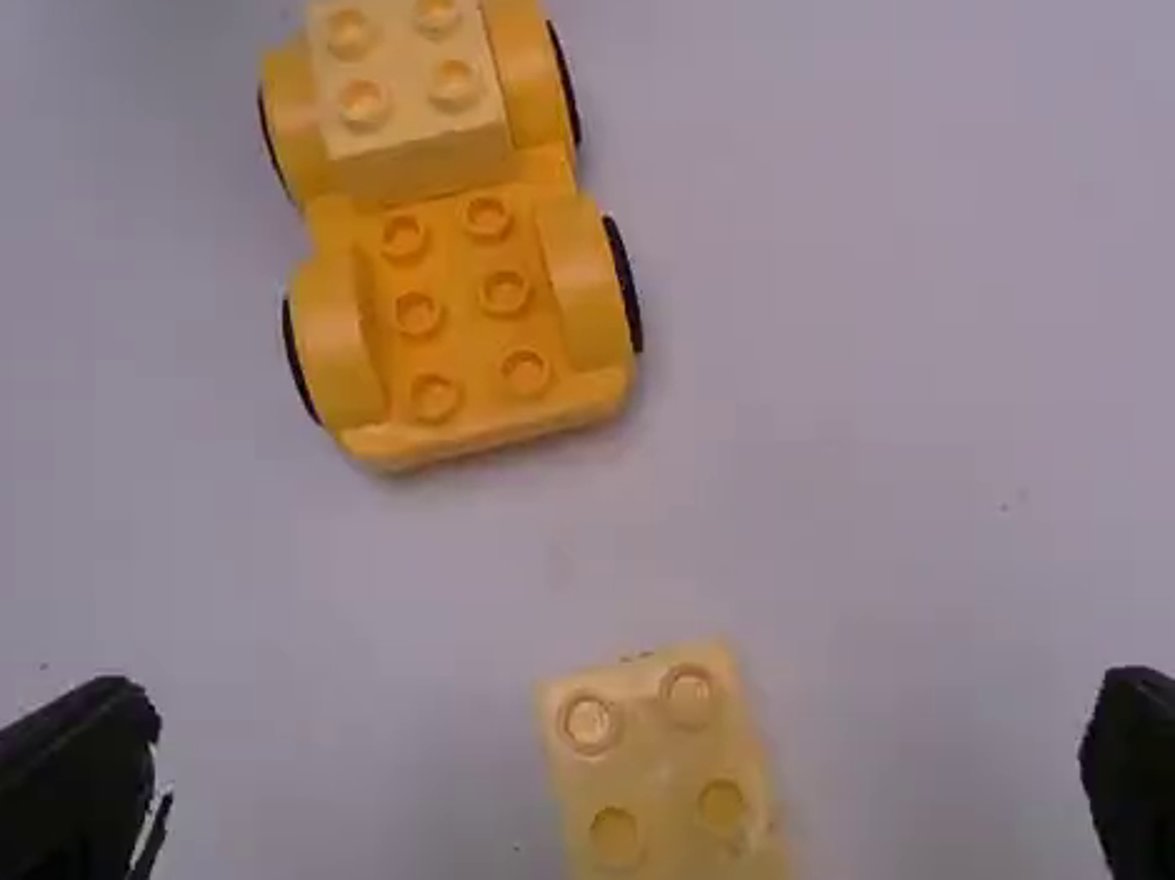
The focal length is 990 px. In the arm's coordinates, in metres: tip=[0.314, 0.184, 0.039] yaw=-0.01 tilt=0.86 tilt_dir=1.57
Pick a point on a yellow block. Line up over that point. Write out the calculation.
Yellow block: pixel (408, 83)
Spot straight below the gripper: (631, 754)
Error right in the picture ~ -0.038 m
Error up in the picture ~ 0.111 m
Picture right, in the arm's axes = (cos(yaw), sin(yaw)) = (cos(-0.01), sin(-0.01)) = (1.000, -0.010)
Picture up, in the arm's axes = (-sin(yaw), cos(yaw)) = (0.010, 1.000)
Move = error right * picture right + error up * picture up = -0.038 * (1.000, -0.010) + 0.111 * (0.010, 1.000) = (-0.037, 0.111) m
Goal = tip + move = (0.314, 0.184) + (-0.037, 0.111) = (0.277, 0.295) m
Distance to move = sqrt((-0.037)**2 + 0.111**2) = 0.117 m
Lined up before moving (within 0.02 m)? 0.117 >= 0.02, so no
